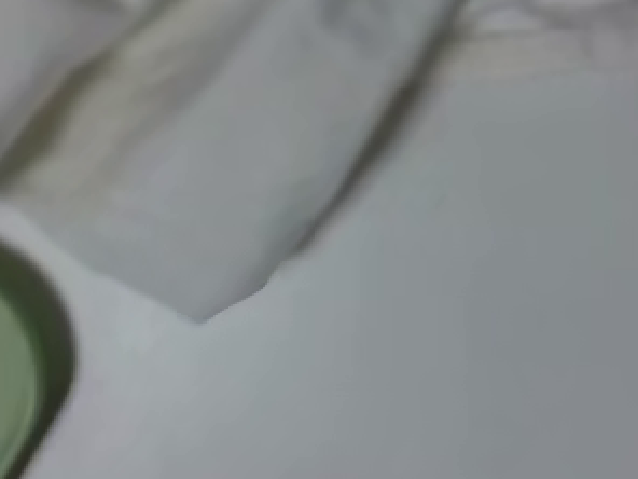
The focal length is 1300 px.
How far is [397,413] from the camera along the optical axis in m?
0.362

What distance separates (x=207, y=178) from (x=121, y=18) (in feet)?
0.161

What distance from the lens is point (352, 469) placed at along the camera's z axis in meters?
0.366

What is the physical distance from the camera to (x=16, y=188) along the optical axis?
37.0cm

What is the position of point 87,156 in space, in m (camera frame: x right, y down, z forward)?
(-0.064, -0.023, 0.363)

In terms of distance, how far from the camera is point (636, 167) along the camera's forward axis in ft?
1.148

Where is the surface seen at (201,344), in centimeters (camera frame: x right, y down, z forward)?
(-3.3, 2.9, 36.9)

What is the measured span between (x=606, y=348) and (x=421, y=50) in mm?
94

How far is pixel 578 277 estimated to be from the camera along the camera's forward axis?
1.157ft

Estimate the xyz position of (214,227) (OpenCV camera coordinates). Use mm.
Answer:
(-29, -3, 361)

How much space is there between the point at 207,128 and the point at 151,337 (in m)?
0.063

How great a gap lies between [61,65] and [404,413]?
0.134 m

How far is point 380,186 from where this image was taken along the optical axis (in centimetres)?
35.5

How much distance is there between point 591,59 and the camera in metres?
0.344

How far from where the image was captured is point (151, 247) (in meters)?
0.364

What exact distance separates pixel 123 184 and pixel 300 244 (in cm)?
5.2

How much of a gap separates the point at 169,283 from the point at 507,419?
0.101 metres

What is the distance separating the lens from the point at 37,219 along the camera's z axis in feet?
1.210
